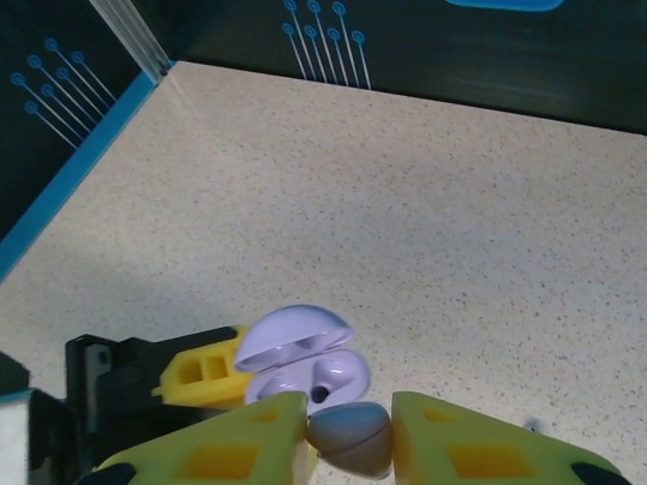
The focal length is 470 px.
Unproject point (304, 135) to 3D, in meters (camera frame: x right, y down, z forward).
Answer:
(-0.027, -0.151, 0.661)

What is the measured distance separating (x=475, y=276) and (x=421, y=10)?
306 millimetres

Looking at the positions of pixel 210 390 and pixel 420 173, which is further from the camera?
pixel 420 173

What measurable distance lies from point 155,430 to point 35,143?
0.700m

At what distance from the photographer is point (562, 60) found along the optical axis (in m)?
0.494

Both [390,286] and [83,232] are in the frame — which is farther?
[83,232]

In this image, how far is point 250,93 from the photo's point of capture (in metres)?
0.739

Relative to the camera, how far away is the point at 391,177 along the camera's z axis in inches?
23.01

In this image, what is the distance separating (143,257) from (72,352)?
1.462ft

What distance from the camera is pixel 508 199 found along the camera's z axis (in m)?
0.525

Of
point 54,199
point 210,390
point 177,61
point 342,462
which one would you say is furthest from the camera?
point 177,61

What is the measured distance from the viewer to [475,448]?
0.070 meters

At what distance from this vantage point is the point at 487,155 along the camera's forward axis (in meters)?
0.562

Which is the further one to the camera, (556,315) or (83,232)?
(83,232)

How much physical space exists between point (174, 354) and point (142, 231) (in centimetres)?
50.3

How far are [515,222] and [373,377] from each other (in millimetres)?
228

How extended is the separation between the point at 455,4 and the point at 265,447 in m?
0.541

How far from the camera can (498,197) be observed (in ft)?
1.736

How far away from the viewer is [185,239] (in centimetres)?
62.6

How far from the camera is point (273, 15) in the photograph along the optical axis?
25.36 inches

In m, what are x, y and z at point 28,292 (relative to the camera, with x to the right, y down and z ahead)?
(-0.406, 0.069, 0.658)

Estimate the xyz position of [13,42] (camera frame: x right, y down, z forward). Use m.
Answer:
(-0.440, -0.285, 0.677)

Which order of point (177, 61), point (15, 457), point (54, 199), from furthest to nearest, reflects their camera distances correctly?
point (177, 61), point (54, 199), point (15, 457)
